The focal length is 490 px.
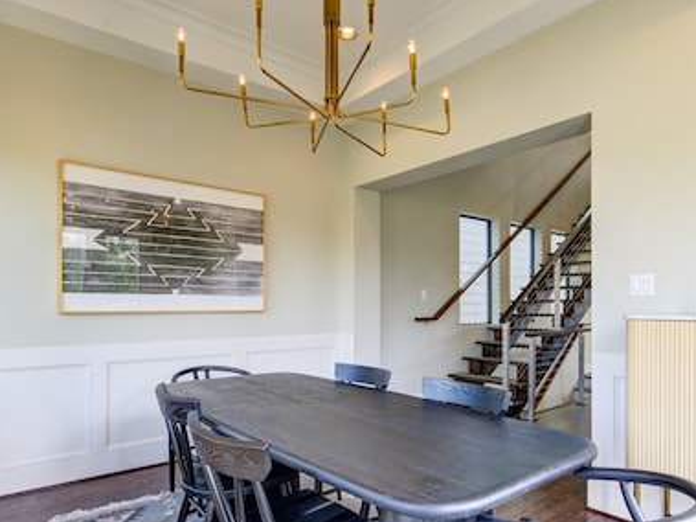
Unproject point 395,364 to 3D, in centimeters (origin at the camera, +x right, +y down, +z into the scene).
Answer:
(49, 107, 486)

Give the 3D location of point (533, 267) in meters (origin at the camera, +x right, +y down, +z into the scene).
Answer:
(2.58, 0.11, 6.73)

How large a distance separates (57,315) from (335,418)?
2.21 m

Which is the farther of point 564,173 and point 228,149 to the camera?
point 564,173

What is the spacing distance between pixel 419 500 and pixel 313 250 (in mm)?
3386

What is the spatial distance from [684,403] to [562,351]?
3.16 m

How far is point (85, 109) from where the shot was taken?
10.8 ft

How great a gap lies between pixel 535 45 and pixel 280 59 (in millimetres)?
1879

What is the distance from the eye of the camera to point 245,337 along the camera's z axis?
3.86 metres

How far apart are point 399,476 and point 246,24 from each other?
10.8ft

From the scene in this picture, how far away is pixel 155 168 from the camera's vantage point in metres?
3.52

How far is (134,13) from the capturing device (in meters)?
3.26

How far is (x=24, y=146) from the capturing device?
3049 mm

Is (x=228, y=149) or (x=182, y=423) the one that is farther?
(x=228, y=149)

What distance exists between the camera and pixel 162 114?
3602 millimetres

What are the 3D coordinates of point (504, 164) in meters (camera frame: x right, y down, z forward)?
(1.96, -1.18, 6.20)

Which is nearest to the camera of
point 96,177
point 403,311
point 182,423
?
point 182,423

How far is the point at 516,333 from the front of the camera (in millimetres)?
5151

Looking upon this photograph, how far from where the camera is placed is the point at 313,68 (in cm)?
407

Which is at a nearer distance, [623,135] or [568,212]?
[623,135]

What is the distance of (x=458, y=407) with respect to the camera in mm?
1988

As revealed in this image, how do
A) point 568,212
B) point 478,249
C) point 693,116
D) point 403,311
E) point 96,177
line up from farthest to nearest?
point 568,212 → point 478,249 → point 403,311 → point 96,177 → point 693,116

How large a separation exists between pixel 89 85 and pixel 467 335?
434 cm
